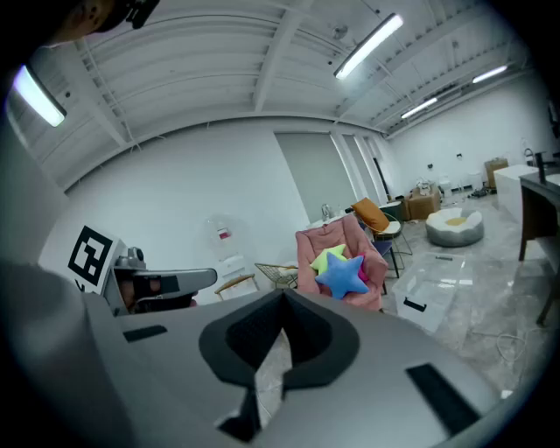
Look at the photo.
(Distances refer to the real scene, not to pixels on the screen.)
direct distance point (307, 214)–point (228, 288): 1.5 m
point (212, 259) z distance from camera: 1.4 m
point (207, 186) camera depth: 1.4 m
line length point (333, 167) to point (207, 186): 2.3 m
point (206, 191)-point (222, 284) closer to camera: point (222, 284)
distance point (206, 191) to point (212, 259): 0.8 m
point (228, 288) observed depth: 1.2 m
